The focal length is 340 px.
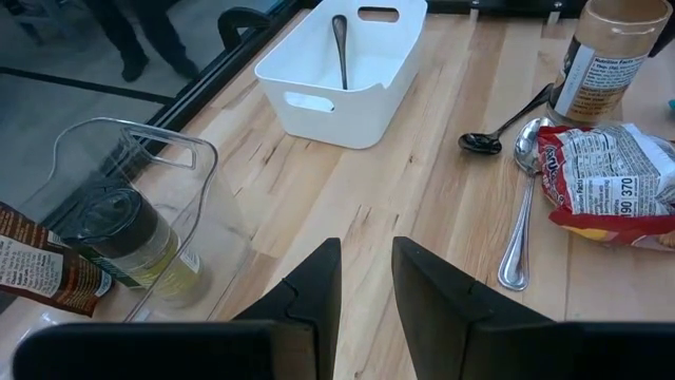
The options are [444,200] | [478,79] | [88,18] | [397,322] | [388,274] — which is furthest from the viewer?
[88,18]

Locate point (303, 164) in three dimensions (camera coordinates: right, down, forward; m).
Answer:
(-0.040, -0.032, 0.377)

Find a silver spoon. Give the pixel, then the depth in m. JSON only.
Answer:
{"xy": [516, 260], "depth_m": 0.271}

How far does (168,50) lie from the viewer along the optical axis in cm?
265.0

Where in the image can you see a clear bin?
(158, 228)

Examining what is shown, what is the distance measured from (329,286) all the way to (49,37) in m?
4.311

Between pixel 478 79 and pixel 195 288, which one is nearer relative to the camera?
pixel 195 288

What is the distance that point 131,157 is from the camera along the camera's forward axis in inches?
15.48

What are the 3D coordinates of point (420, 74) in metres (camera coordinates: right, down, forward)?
(0.107, -0.158, 0.451)

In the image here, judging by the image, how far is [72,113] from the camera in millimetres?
2258

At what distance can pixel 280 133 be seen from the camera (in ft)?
1.364

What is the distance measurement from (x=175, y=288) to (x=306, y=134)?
21.2 centimetres

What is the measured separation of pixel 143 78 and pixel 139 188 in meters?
2.471

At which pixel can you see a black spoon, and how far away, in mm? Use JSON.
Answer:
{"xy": [484, 144], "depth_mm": 335}

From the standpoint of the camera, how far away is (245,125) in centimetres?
43.7

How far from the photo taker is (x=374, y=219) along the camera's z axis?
318mm

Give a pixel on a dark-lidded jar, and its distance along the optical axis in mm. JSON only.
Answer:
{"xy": [116, 228], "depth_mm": 211}

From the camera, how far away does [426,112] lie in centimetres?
40.1

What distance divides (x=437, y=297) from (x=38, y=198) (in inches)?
14.37

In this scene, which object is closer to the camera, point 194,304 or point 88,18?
point 194,304

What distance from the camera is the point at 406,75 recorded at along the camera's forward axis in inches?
15.61
